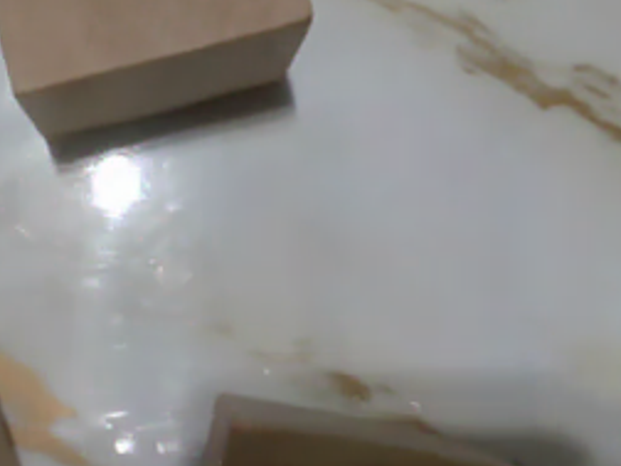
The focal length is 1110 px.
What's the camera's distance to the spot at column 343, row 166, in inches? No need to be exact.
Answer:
Around 11 in.
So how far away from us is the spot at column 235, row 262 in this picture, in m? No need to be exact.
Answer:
The depth is 0.27 m.
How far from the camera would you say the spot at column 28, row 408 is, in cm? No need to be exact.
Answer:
The spot at column 28, row 408 sits about 26 cm away.
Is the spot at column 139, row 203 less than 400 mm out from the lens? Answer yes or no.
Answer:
yes
